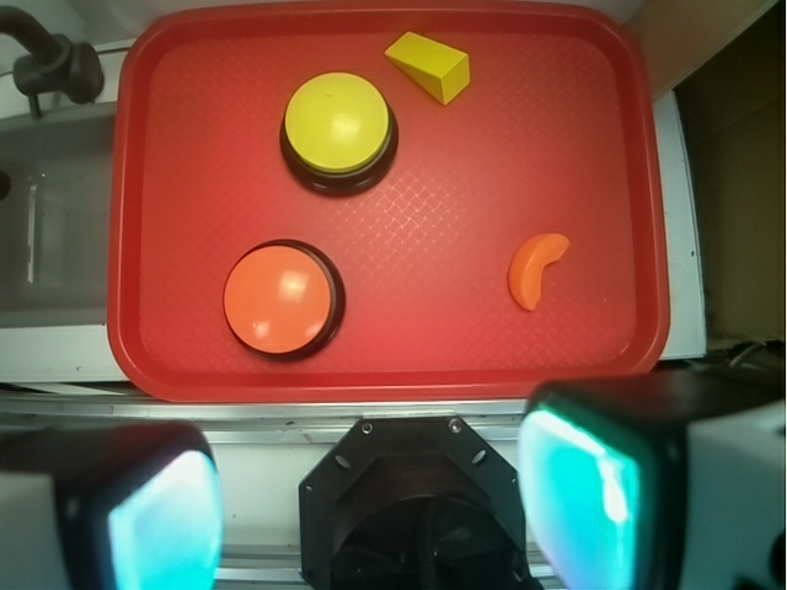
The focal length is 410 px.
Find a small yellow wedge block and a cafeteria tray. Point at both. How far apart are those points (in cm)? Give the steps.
Small yellow wedge block: at (428, 64), depth ≈ 29.3 cm
Cafeteria tray: at (137, 197), depth ≈ 30.2 cm
Offset across the image ≈ 24.1 cm
Depth offset = 30.2 - 29.3 = 0.9 cm
Straight-line distance = √(offset across the image² + depth offset²) = √(24.1² + 0.9²) = 24.1 cm
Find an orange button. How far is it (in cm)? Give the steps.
Position in the image: (279, 298)
Edges: (224, 298), (342, 298)
Apparent span = 342 - 224 = 118 px
Physical span ≈ 7.8 cm
Depth = focal length × physical span / apparent span = 410 × 7.8 / 118 = 27.1 cm
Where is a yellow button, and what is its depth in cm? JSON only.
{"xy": [338, 124], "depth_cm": 27.1}
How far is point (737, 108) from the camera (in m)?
0.272
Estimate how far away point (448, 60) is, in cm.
28.9
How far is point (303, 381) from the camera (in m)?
0.290
